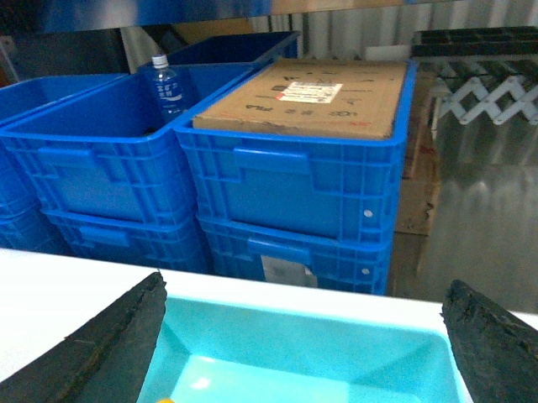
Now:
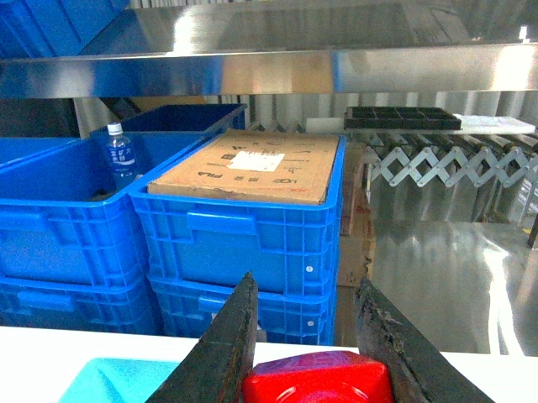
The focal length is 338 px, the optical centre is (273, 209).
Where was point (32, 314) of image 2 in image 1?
[94, 247]
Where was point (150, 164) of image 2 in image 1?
[198, 98]
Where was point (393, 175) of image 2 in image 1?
[466, 110]
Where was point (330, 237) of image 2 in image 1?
[394, 178]
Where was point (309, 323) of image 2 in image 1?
[364, 271]
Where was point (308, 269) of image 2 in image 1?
[366, 213]
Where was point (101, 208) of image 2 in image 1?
[146, 144]
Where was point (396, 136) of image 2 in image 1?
[472, 65]
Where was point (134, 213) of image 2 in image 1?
[181, 150]
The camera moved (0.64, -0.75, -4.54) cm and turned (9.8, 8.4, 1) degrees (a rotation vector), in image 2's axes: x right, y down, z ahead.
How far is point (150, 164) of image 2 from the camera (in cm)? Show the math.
Same point in image 1: (198, 98)
Lens distortion: small
Without the rotation = (198, 98) rotated by (-9.8, -8.4, -1) degrees = (147, 158)
Disparity in y = 158 - 164 = -6 px, too small to triangulate
Depth: about 88.3 cm
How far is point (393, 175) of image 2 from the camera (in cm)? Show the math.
Same point in image 1: (466, 110)
Lens distortion: small
Without the rotation = (466, 110) rotated by (-9.8, -8.4, -1) degrees = (399, 172)
Disparity in x = 399 - 393 = 6 px, too small to triangulate
Depth: about 134.6 cm
